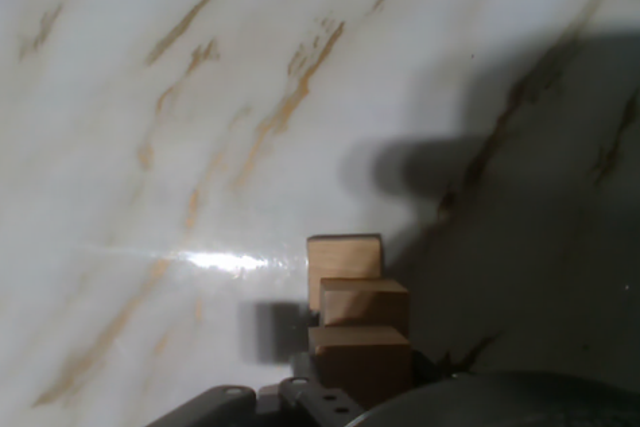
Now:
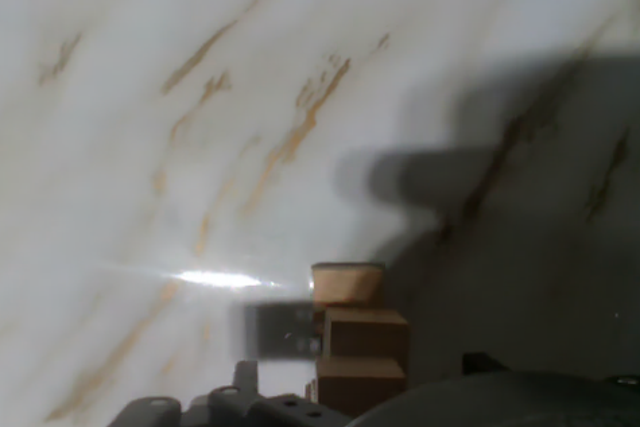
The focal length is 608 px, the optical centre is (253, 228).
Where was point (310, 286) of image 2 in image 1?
[306, 262]
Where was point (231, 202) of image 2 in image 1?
[221, 176]
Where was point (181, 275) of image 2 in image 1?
[171, 253]
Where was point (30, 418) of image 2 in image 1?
[18, 404]
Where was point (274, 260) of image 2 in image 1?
[267, 235]
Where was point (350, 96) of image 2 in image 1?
[344, 61]
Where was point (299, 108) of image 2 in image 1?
[291, 75]
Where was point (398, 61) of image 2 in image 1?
[393, 23]
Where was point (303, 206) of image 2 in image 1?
[297, 178]
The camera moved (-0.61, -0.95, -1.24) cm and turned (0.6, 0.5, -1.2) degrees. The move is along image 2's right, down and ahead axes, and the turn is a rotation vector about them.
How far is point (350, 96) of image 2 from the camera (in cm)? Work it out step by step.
Same point in image 1: (344, 61)
Lens distortion: small
Without the rotation = (344, 61) rotated by (-0.6, -0.5, 1.2) degrees = (342, 70)
Parallax in y = 70 - 96 = -26 px
Pixels from centre = 70 - 228 = -158 px
Depth = (focal length * move down - pixels from centre * move ahead) / parallax = (608 * (-0.95) - (-158) * (-1.24)) / (-26) = (-577.6 - 195.92) / (-26) = -773.52 / (-26) = 29.8 cm
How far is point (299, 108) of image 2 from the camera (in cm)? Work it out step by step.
Same point in image 1: (291, 75)
Lens distortion: small
Without the rotation = (291, 75) rotated by (-0.6, -0.5, 1.2) degrees = (289, 83)
Parallax in y = 83 - 108 = -25 px
Pixels from centre = 83 - 228 = -145 px
Depth = (focal length * move down - pixels from centre * move ahead) / parallax = (608 * (-0.95) - (-145) * (-1.24)) / (-25) = (-577.6 - 179.8) / (-25) = -757.4 / (-25) = 30.3 cm
